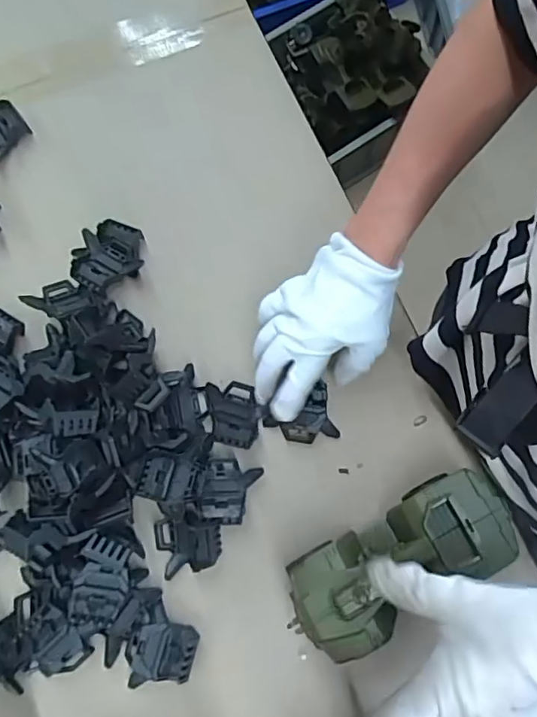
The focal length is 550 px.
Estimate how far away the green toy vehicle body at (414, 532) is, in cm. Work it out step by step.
Opposite edges: (295, 630), (505, 503)
Actual size ≈ 19.6 cm
Size in pixels = √((505 − 295)² + (630 − 503)²) = 245 px
Distance = focal length × actual size ÷ size in pixels = 550 × 19.6 ÷ 245 = 44.0 cm
